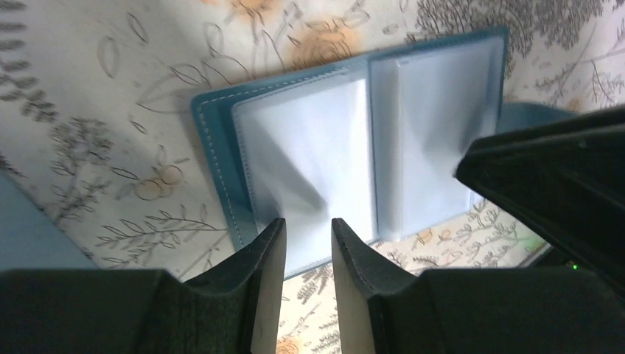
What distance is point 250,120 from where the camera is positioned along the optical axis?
0.416 feet

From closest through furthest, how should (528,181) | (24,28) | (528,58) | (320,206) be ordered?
(24,28)
(528,181)
(320,206)
(528,58)

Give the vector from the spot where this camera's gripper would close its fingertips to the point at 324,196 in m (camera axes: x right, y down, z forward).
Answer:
(0.007, -0.011, 0.006)

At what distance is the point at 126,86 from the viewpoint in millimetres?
109

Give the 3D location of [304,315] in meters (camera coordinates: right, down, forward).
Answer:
(-0.006, 0.081, 0.190)

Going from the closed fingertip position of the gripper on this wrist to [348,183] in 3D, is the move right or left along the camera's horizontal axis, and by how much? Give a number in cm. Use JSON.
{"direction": "right", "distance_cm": 2.0}

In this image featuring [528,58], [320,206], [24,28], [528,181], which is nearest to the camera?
[24,28]

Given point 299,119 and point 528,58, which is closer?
point 299,119

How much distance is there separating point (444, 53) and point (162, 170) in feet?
0.432

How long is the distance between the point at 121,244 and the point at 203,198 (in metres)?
0.038

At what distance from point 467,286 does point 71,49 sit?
12.6cm

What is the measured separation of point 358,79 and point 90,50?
3.89 inches

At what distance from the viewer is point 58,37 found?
97mm

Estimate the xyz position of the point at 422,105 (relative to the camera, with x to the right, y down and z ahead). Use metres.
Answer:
(0.051, -0.035, 0.148)

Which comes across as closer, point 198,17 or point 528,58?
point 198,17

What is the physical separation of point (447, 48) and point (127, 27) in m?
0.130

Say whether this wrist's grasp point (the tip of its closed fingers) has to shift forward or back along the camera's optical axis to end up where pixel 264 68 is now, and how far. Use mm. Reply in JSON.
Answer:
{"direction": "back", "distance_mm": 25}

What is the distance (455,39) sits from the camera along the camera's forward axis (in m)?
0.150

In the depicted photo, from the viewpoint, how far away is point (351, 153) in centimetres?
15.2

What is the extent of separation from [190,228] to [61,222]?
0.046m

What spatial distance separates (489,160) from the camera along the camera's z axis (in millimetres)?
130

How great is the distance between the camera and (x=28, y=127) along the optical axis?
0.337 feet

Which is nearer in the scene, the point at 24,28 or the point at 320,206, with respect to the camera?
the point at 24,28

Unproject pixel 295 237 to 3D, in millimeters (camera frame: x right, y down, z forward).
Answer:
(-9, 28, 160)

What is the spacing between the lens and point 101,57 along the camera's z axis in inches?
4.05

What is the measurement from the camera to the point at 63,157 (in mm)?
110

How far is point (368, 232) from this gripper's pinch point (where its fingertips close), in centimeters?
4.6
